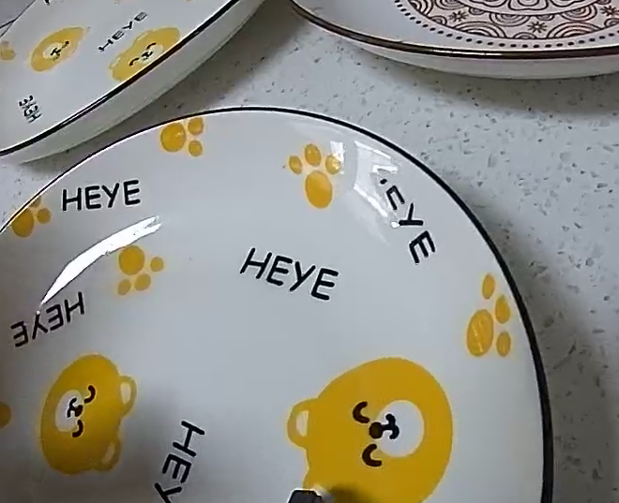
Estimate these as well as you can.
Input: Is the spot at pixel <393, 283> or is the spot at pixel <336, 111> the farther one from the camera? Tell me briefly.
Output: Probably the spot at pixel <336, 111>.
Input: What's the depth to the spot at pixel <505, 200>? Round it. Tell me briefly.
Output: Estimated at 0.15 meters.
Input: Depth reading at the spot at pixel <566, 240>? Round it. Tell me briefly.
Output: Roughly 0.14 meters from the viewpoint.
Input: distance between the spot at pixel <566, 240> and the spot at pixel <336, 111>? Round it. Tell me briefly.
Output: Roughly 0.09 meters in a straight line.
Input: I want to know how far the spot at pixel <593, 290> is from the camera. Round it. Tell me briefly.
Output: 0.13 meters from the camera.
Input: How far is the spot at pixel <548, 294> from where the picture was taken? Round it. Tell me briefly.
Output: Close to 0.13 meters.
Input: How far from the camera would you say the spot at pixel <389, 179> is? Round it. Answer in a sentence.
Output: I'd estimate 0.14 meters.
